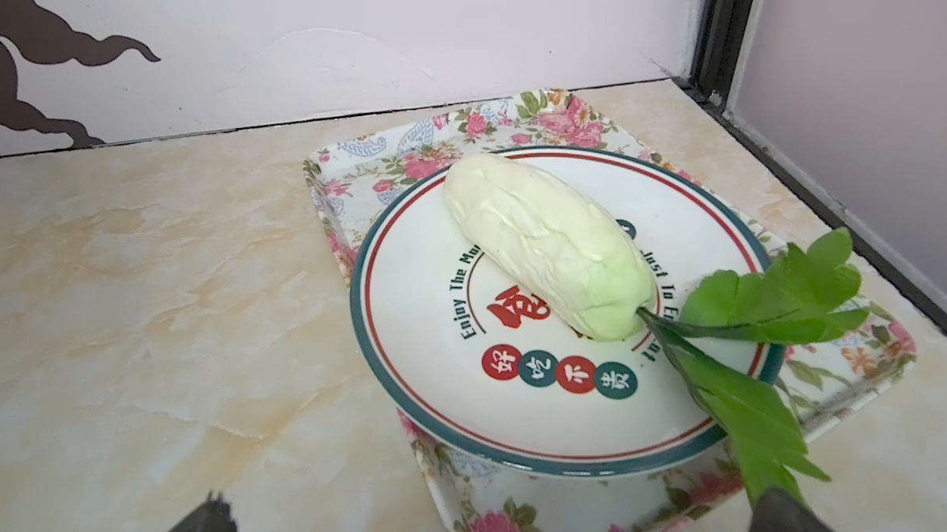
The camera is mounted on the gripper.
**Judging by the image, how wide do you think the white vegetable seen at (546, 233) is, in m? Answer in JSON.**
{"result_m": 0.050}

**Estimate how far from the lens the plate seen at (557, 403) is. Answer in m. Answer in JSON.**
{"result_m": 0.227}

